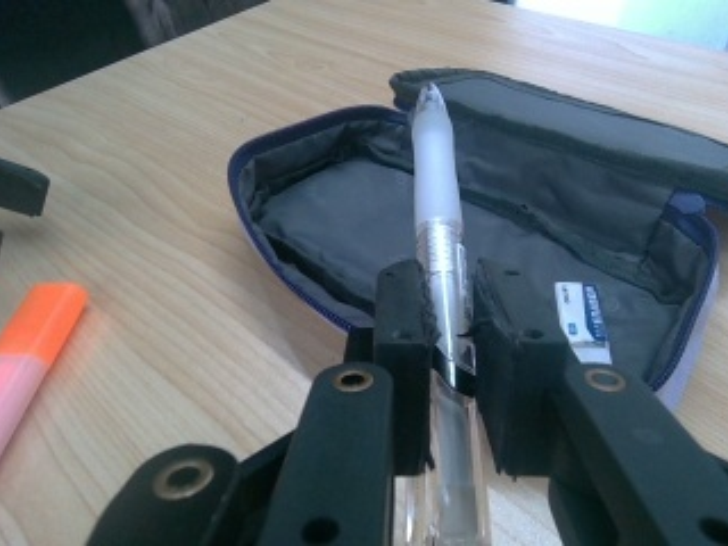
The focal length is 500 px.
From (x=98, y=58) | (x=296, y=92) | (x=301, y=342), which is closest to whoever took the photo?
(x=301, y=342)

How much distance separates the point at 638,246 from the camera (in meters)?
0.216

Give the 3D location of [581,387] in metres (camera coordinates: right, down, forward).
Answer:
(0.030, 0.016, 0.067)

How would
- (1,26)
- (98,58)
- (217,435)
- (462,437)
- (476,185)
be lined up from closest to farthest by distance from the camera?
(462,437)
(217,435)
(476,185)
(1,26)
(98,58)

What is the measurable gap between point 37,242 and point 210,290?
11.8 centimetres

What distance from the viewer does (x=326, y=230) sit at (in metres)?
0.251

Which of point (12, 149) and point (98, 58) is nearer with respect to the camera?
point (12, 149)

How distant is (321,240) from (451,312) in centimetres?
15.8

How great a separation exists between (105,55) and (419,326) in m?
1.263

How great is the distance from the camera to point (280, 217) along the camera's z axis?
257 millimetres

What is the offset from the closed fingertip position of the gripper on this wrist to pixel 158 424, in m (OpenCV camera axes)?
(-0.099, 0.051, 0.090)

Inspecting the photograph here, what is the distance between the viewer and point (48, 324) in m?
0.225

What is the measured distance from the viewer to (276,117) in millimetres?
359

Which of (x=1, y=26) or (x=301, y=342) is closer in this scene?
(x=301, y=342)

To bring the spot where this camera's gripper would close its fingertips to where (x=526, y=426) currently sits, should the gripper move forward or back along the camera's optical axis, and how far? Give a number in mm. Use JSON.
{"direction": "back", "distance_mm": 37}

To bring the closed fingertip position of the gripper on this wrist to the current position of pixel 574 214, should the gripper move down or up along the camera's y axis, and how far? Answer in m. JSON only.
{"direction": "up", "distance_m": 0.037}

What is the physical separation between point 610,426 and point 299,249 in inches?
7.52

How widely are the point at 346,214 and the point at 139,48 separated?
3.650 ft

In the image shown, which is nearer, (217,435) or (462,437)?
(462,437)

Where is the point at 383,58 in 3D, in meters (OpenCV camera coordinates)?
(0.017, -0.179, 0.411)

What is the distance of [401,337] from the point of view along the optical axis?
0.078 m

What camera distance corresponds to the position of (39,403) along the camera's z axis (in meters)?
0.215

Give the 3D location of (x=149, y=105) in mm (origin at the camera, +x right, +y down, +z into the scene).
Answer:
(-163, -128, 392)

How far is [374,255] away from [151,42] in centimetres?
115.4

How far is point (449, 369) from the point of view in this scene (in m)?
0.089

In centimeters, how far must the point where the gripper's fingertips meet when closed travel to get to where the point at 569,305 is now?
10.4

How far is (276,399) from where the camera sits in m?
0.202
